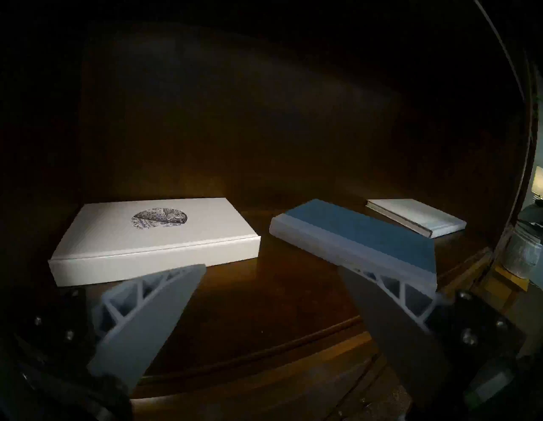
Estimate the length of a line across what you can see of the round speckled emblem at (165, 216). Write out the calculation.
True span: about 7.5 cm
Edges: (131, 219), (186, 215)
Span in the image = sqrt((186 - 131)^2 + (219 - 215)^2) = 55 px
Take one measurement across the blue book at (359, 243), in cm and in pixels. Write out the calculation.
True span: about 24.1 cm
Edges: (275, 216), (435, 269)
Span in the image = sqrt((435 - 275)^2 + (269 - 216)^2) = 169 px
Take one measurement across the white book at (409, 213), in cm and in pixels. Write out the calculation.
True span: about 21.9 cm
Edges: (374, 199), (453, 232)
Span in the image = sqrt((453 - 374)^2 + (232 - 199)^2) = 86 px
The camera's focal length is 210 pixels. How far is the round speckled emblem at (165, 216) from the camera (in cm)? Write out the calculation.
Depth = focal length * true span / span in the image = 210 * 7.5 / 55 = 28.6 cm
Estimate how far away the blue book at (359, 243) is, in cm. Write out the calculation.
Depth = focal length * true span / span in the image = 210 * 24.1 / 169 = 29.9 cm
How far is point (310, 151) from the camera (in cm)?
43.3
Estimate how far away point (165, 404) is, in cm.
11.5
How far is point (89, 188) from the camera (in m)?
0.291
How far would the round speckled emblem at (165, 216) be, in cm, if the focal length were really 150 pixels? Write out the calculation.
Depth = focal length * true span / span in the image = 150 * 7.5 / 55 = 20.5 cm
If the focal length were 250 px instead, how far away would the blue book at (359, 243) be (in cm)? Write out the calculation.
Depth = focal length * true span / span in the image = 250 * 24.1 / 169 = 35.7 cm
